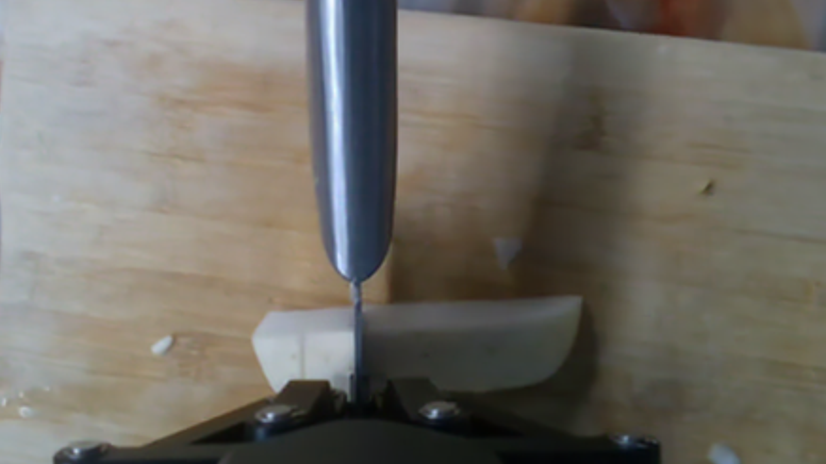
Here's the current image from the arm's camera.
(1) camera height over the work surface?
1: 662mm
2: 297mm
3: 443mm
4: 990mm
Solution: 2
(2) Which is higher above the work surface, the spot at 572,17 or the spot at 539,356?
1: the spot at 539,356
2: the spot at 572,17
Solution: 1
